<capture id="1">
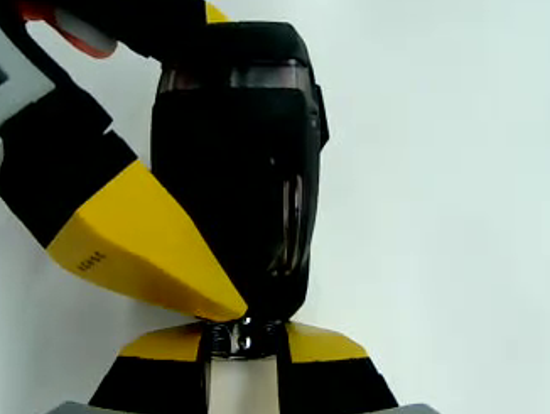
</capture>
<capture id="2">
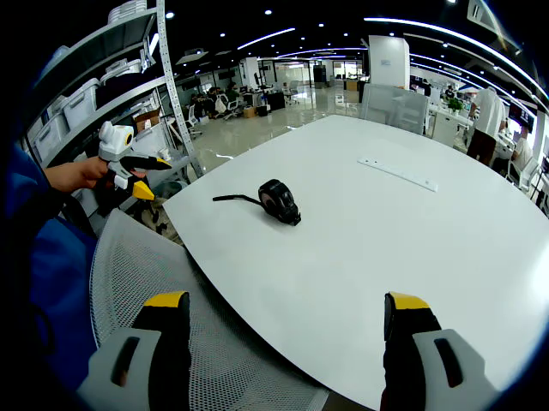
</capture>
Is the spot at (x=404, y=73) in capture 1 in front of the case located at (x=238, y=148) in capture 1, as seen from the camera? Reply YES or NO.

NO

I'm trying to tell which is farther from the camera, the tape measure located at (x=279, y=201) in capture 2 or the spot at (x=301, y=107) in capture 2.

spot at (x=301, y=107) in capture 2

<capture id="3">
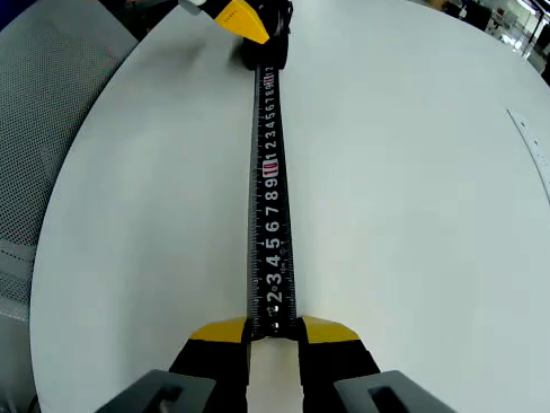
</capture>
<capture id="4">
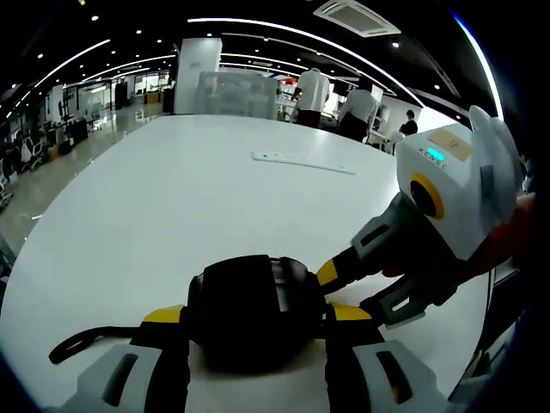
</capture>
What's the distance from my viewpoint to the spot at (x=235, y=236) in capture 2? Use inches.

15.9

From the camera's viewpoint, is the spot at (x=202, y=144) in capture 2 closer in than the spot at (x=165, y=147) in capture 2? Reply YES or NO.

NO

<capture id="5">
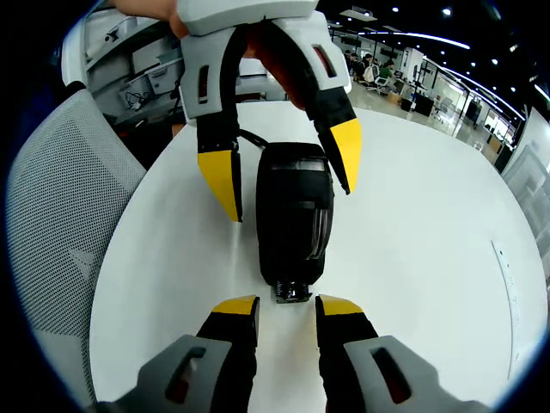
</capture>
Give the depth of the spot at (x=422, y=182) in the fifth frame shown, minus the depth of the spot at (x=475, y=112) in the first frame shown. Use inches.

1.2

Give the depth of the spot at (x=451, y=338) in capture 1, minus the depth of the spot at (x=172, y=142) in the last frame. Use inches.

-6.1

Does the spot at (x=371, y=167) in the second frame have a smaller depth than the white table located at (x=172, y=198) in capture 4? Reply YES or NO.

NO

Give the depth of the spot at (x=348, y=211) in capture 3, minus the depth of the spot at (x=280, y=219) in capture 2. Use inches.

-10.2

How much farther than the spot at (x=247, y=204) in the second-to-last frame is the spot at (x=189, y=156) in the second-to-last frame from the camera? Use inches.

3.5

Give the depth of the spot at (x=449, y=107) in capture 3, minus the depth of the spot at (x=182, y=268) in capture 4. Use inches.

1.4

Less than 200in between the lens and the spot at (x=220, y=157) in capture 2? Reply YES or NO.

YES

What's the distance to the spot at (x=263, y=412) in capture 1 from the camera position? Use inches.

4.6

